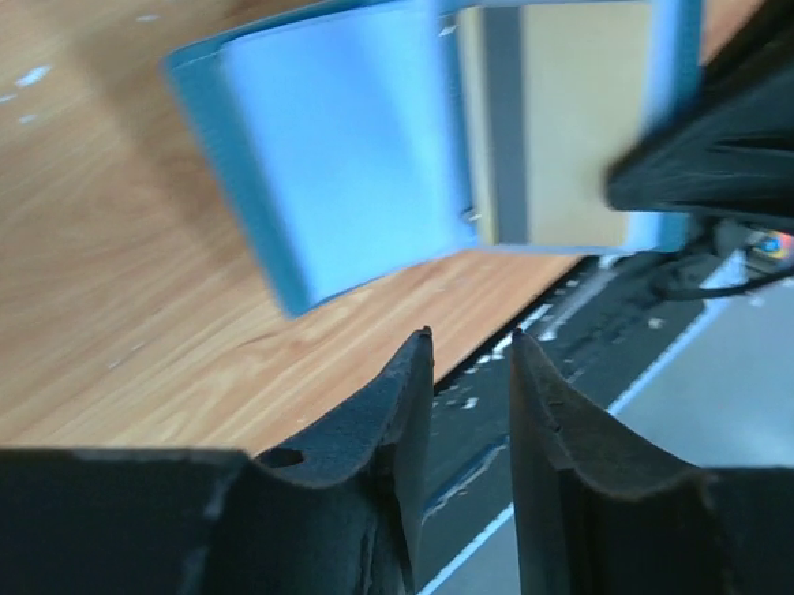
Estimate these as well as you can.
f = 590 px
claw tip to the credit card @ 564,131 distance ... 8.1 centimetres
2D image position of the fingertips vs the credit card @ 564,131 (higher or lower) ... lower
